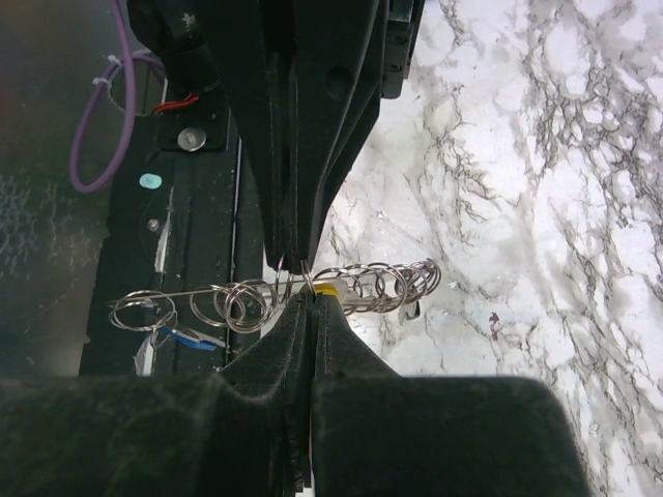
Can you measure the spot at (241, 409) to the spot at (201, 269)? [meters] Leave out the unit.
0.359
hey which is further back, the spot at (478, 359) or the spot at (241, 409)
spot at (478, 359)
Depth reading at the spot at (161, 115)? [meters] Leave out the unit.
0.442
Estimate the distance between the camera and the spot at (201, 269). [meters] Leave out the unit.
0.382
